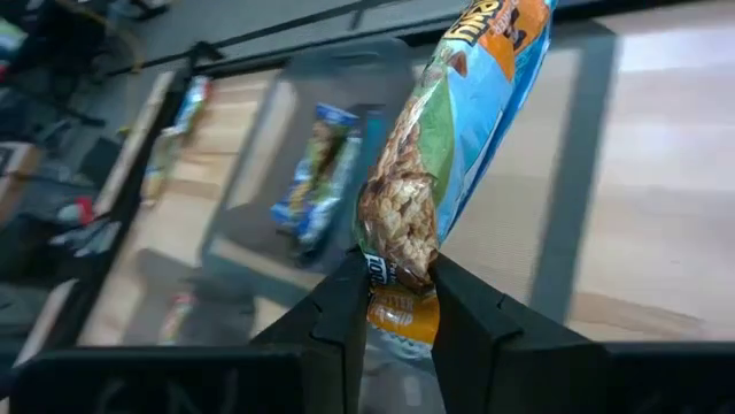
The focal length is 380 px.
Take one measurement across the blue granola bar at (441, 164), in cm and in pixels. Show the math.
True size ≈ 2.8 cm
Opposite edges: (386, 143), (479, 179)
Apparent size = √((479 − 386)² + (179 − 143)²) = 100 px
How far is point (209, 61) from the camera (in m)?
0.664
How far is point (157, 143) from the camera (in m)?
0.622
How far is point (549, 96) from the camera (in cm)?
29.5
